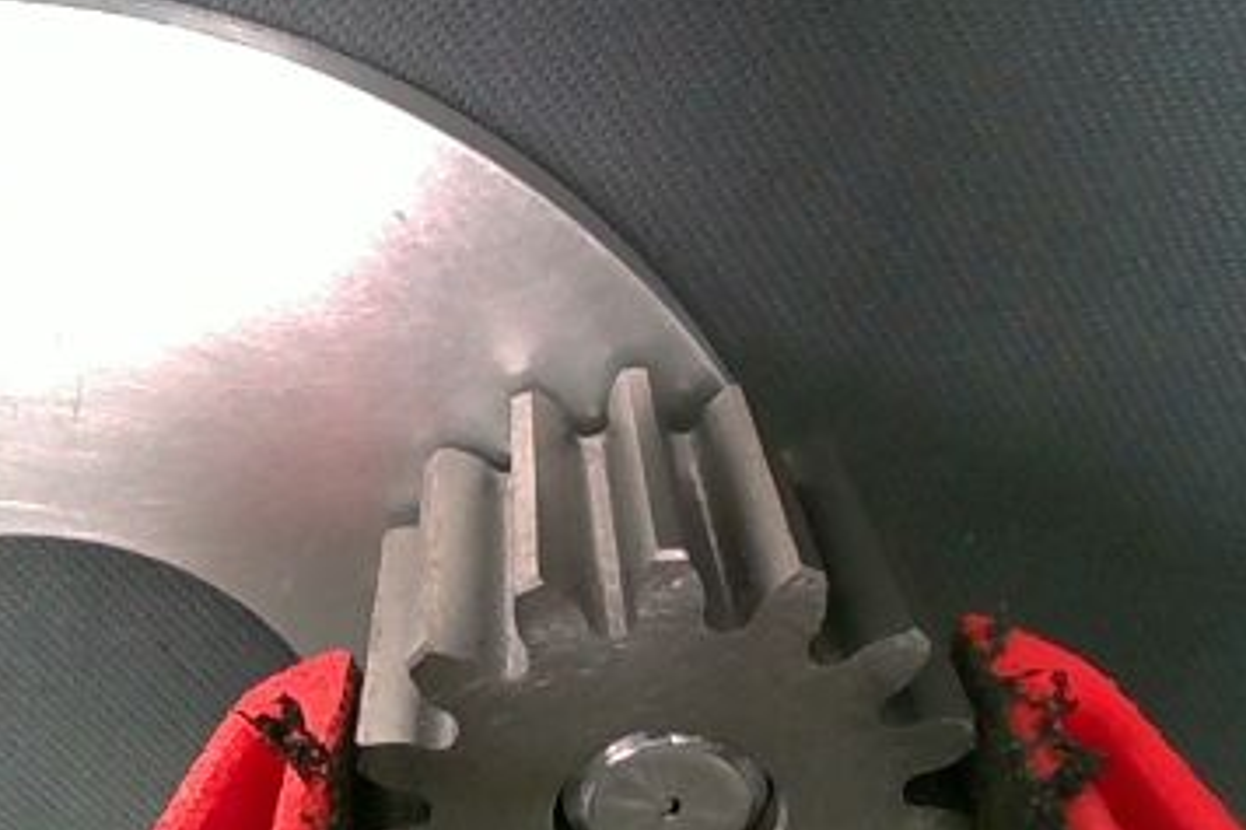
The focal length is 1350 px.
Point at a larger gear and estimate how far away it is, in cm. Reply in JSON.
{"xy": [649, 719], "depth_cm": 8.3}
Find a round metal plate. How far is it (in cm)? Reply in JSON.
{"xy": [145, 278], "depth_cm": 10.2}
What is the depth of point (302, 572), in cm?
11.3
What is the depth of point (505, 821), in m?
0.086
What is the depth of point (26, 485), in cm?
10.8
